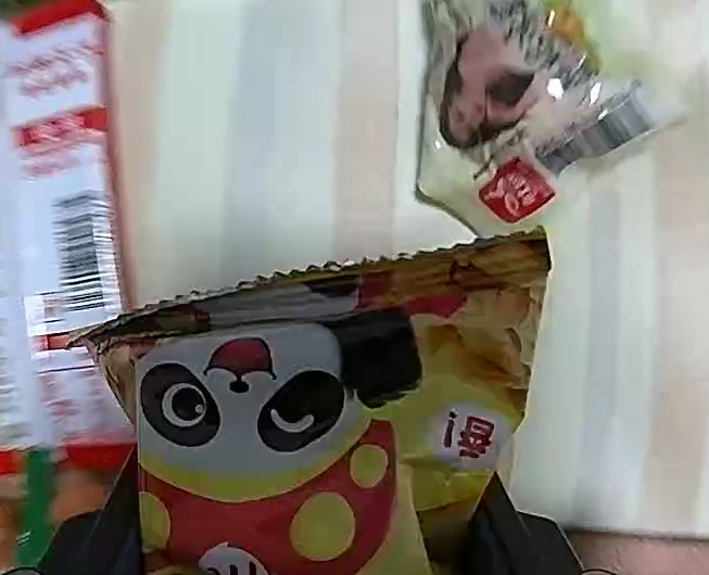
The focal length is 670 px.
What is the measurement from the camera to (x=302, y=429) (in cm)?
8.7

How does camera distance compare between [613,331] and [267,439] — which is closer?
[267,439]

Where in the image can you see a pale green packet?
(517, 93)

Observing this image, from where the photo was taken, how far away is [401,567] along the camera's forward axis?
3.54 inches

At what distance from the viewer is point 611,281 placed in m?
0.147

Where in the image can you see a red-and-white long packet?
(45,208)

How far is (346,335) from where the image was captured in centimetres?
8.7

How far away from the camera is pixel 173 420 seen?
9.0cm

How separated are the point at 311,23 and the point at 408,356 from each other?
0.349 ft

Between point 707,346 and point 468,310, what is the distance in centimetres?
8.7

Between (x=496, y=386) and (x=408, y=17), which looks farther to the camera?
(x=408, y=17)

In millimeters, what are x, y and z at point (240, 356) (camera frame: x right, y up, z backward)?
(-15, -9, -89)

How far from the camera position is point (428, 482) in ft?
0.292

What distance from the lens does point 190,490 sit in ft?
0.292

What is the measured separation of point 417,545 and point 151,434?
4.1 cm

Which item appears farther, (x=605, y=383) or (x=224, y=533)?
(x=605, y=383)

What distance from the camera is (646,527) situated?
143 millimetres

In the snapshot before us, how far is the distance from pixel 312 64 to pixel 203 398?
100 millimetres

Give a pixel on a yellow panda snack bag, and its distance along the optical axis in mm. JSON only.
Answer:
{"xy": [336, 472], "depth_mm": 88}

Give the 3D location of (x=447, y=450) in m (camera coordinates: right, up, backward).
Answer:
(0.013, -0.022, -0.089)
